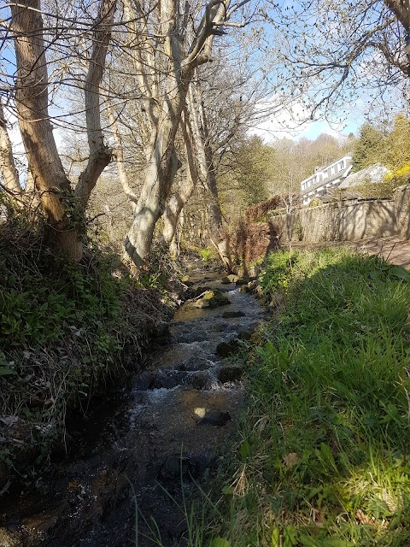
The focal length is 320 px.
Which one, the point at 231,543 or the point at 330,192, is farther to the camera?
the point at 330,192

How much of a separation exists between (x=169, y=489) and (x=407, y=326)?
2.58 meters

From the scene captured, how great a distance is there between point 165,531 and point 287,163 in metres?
21.3

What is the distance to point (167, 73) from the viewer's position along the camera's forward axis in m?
3.49

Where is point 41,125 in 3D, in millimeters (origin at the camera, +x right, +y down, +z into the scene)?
(-1952, -1769, 3826)

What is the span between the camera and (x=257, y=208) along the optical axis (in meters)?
15.3

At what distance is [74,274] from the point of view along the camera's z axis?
424 centimetres

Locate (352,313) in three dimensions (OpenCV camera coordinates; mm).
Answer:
(1605, 433, 3492)

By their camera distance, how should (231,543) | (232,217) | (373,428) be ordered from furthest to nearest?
(232,217), (373,428), (231,543)

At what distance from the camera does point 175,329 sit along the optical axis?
7074 millimetres

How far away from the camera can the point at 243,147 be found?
18312 millimetres

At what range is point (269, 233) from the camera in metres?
12.3

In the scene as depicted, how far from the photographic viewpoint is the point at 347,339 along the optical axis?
292 centimetres

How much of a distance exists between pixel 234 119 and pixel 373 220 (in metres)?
7.87

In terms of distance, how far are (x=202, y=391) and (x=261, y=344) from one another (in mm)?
1047

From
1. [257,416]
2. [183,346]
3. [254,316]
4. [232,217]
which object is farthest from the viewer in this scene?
[232,217]

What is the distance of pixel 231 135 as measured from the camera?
47.2 ft

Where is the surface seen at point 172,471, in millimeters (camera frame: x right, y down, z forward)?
(-307, 1847, 2994)

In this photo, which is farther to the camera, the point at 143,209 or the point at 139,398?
the point at 143,209

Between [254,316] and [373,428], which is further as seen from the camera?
[254,316]

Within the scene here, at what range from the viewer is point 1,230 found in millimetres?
3824

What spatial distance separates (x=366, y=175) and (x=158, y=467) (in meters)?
20.0

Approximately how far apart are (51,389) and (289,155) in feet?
82.7
